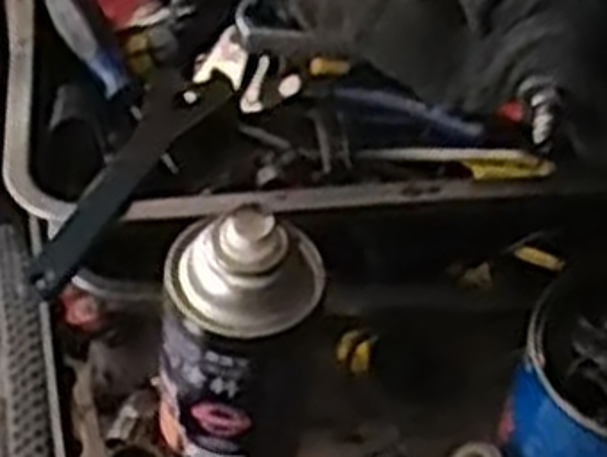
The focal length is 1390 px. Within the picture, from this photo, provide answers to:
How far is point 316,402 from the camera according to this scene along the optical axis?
0.712 meters

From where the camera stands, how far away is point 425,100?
2.266 ft

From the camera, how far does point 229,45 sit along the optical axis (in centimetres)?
73.9

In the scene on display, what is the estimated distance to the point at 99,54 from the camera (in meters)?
0.717

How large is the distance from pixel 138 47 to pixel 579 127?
24.0 centimetres

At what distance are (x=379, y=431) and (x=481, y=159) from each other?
14.3 centimetres

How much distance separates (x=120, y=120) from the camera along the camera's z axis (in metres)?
0.709

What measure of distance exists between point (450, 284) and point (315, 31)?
14.6cm

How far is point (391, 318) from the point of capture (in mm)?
723

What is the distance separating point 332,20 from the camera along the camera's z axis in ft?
2.251

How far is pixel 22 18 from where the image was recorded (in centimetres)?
74.9

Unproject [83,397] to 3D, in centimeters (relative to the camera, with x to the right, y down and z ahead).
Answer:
(-11.2, 8.5, 69.7)

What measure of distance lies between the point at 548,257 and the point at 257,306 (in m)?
0.238

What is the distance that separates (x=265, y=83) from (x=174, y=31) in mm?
59

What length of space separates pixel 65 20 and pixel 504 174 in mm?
243

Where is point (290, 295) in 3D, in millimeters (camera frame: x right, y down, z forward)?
(-5, 26, 544)

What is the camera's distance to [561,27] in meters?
0.646

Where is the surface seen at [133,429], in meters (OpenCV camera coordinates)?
(-0.082, 0.096, 0.658)
